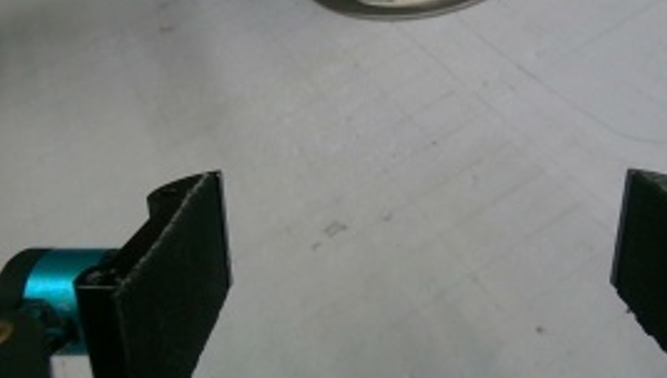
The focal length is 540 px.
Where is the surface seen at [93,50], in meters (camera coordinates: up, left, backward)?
(0.083, 0.143, -0.331)

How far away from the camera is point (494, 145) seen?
0.714 feet

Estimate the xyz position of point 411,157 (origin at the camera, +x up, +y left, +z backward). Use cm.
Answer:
(1.3, -3.3, -22.4)

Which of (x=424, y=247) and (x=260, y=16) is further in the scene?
(x=260, y=16)

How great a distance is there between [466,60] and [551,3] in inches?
2.20

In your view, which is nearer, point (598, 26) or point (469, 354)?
point (469, 354)

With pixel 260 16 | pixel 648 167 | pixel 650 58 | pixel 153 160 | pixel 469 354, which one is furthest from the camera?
pixel 260 16

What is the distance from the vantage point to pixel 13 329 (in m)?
0.06

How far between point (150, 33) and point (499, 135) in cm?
21.9

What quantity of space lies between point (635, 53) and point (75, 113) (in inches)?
11.02

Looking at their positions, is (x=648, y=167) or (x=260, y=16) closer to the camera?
(x=648, y=167)

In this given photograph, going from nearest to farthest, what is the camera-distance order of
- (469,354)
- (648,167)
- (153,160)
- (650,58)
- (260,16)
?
1. (469,354)
2. (648,167)
3. (650,58)
4. (153,160)
5. (260,16)

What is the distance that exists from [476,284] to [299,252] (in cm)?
6.8

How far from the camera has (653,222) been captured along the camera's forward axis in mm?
91

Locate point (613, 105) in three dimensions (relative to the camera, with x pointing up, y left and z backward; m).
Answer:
(0.034, -0.115, -0.215)

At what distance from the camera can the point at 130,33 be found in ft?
1.09

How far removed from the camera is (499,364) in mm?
167

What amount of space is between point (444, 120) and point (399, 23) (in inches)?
2.93

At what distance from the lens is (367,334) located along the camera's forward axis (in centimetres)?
18.4

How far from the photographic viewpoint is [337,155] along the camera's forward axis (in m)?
0.23

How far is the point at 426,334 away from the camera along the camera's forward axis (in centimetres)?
17.9

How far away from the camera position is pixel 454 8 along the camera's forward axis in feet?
0.90

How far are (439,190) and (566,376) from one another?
0.268ft
